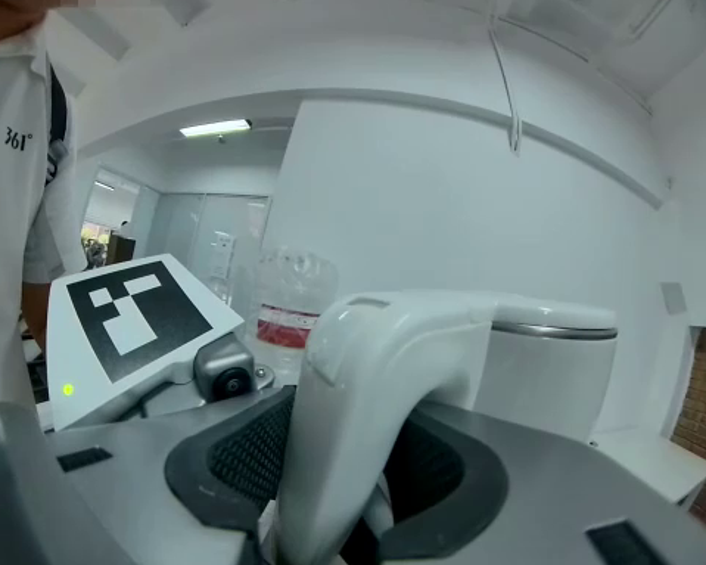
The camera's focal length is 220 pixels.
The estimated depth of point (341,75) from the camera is 84.7 cm.
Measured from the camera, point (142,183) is 276.4 cm away.
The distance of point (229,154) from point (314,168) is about 308.8 cm.
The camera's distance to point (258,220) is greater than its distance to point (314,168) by 216.8 cm.
